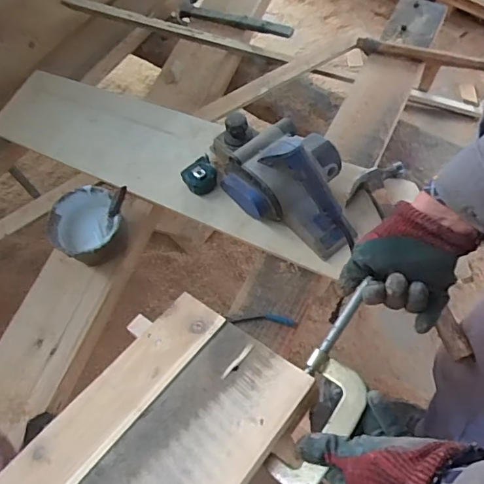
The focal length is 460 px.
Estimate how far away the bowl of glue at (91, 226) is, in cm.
86.8
